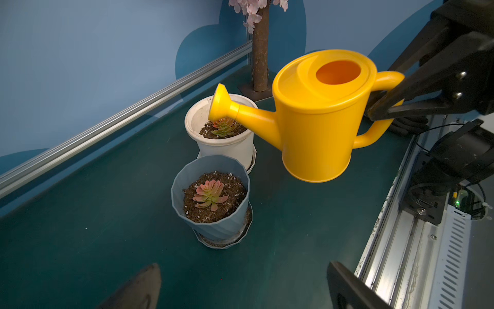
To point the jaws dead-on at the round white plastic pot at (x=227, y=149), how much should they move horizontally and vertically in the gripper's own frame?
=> Left: 35 millimetres, down: 48 millimetres.
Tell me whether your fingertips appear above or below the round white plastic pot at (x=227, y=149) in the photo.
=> Below.
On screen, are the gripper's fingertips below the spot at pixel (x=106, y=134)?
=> Yes.
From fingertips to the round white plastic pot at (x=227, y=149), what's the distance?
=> 279 millimetres.
